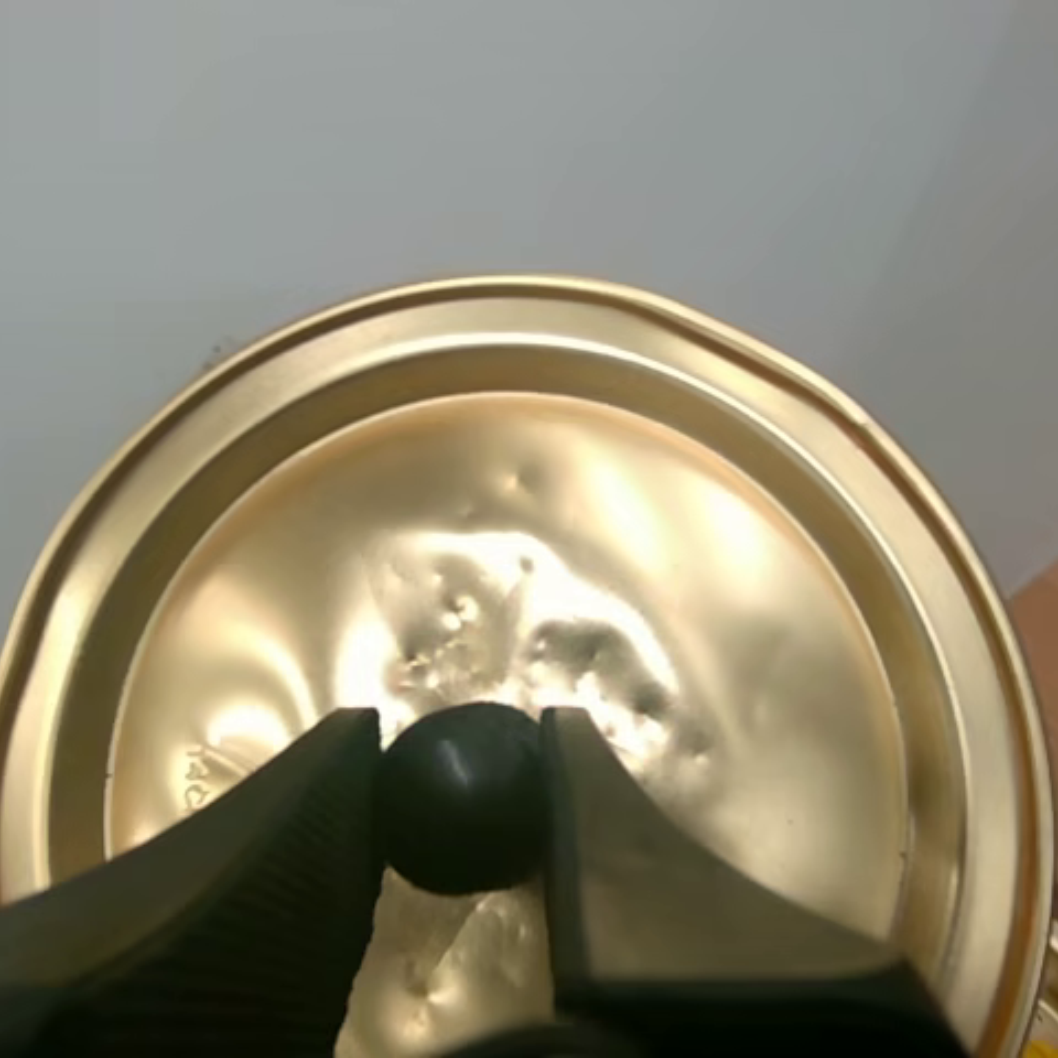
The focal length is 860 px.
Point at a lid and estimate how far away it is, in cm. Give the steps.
Pixel: (530, 494)
Edges: (39, 563), (1033, 701)
Span in pixels = √((1033 - 39)² + (701 - 563)²) = 1004 px
True span ≈ 15.9 cm
Distance from the camera = focal length × true span / span in pixels = 860 × 15.9 / 1004 = 13.6 cm
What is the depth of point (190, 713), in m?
0.148
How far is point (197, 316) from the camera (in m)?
0.281
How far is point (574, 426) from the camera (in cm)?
15.2
